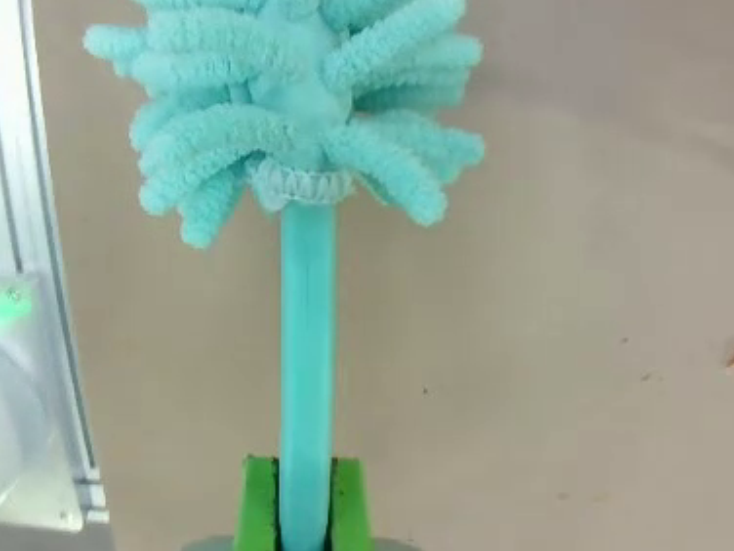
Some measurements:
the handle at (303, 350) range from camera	5 inches.
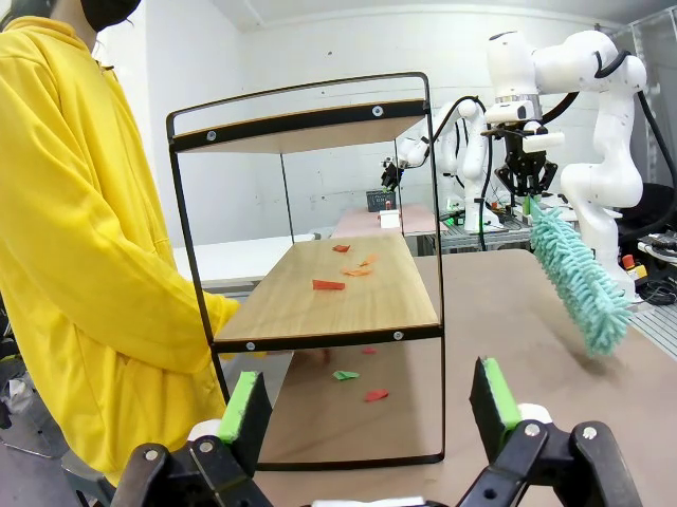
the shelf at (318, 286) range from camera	17 inches.
